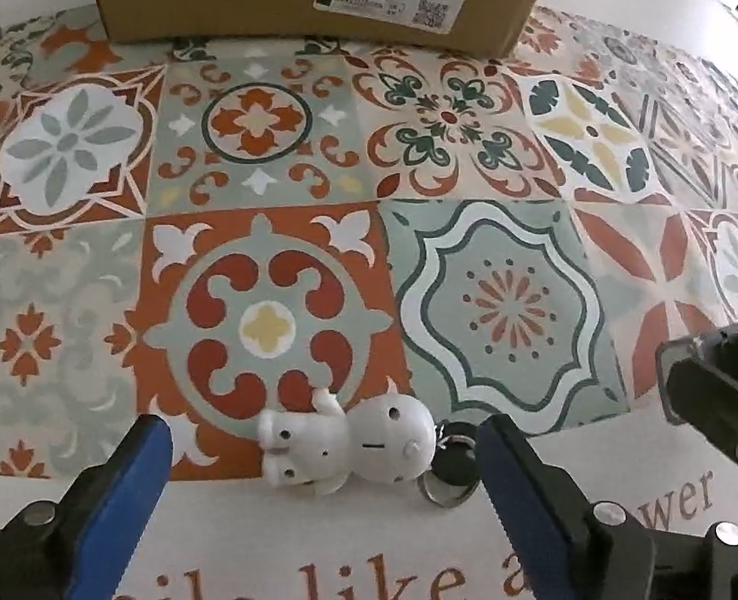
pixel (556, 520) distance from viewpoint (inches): 2.8
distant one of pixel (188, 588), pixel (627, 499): pixel (627, 499)
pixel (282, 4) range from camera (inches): 7.8
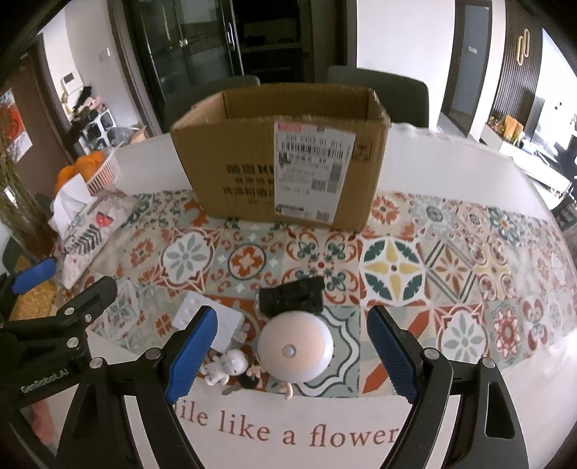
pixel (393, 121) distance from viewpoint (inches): 23.4
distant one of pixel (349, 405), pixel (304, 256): pixel (304, 256)
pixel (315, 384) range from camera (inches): 7.5
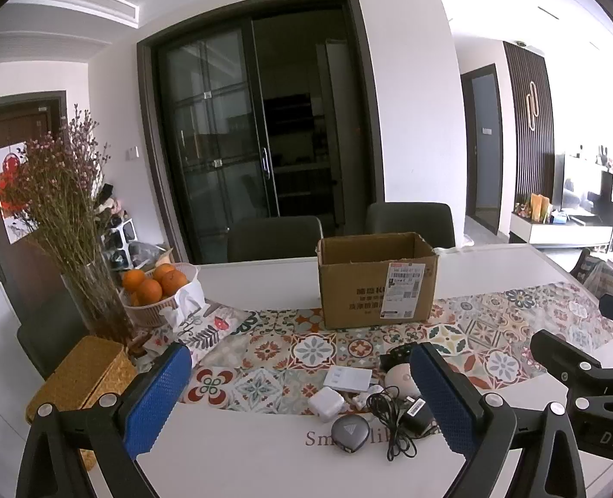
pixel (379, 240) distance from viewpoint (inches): 23.9
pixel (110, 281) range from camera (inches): 19.4
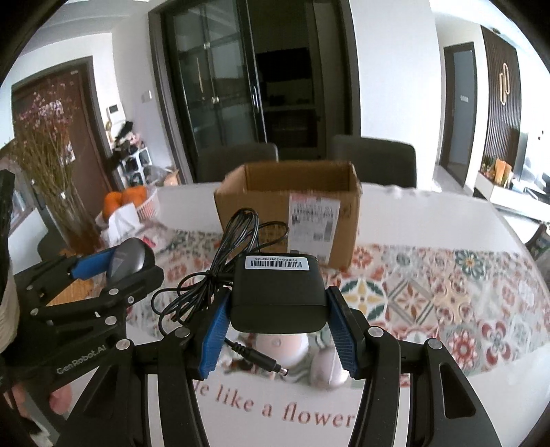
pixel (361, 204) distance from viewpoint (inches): 21.4
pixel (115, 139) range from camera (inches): 57.6
